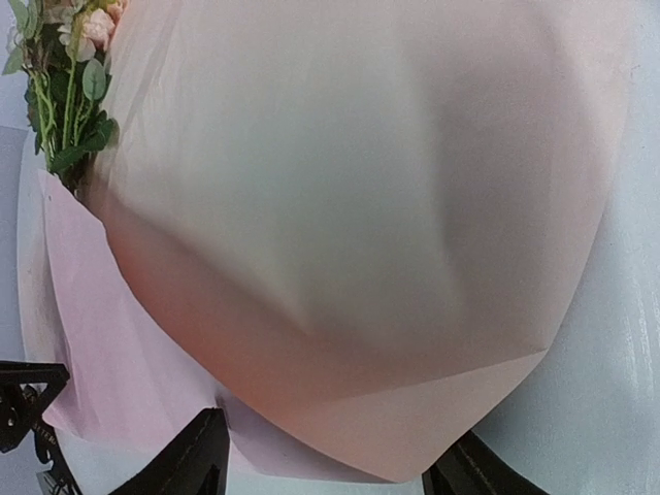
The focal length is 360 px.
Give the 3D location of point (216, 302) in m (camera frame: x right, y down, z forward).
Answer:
(-0.043, 0.022, 0.139)

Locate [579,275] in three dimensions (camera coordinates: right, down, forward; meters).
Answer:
(0.065, 0.007, 0.074)

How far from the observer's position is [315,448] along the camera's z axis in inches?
3.94

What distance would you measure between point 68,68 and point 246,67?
0.186 meters

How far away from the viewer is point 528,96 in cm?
8.1

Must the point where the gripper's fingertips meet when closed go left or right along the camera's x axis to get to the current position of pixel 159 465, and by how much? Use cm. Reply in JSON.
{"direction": "left", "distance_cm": 3.8}

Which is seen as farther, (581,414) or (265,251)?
(265,251)

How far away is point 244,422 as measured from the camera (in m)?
0.124

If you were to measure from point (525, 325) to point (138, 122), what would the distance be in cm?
23.3

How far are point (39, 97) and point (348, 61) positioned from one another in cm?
25.0

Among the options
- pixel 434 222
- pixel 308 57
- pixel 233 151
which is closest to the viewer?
pixel 434 222

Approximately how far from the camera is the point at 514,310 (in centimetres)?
8.0

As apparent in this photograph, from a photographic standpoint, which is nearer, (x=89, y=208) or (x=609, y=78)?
(x=609, y=78)

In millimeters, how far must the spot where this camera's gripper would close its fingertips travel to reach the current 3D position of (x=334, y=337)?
27

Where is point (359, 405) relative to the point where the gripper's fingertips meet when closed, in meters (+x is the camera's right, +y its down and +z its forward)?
(0.009, -0.005, 0.003)

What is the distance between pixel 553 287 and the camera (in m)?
0.076

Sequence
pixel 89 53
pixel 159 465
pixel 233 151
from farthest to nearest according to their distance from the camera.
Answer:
pixel 89 53
pixel 233 151
pixel 159 465

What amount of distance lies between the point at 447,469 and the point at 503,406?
23 mm

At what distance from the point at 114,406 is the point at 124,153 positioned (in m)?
0.179

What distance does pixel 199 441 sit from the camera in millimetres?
77

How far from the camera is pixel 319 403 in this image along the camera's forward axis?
104mm

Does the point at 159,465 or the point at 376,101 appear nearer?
the point at 159,465

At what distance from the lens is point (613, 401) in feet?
0.213

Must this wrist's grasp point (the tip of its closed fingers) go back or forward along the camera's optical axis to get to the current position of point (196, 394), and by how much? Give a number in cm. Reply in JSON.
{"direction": "forward", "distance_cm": 5.3}

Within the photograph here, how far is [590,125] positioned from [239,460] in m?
0.173

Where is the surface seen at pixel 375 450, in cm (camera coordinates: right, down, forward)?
(1.5, 5.6, 8.8)

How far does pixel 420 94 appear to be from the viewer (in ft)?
0.326
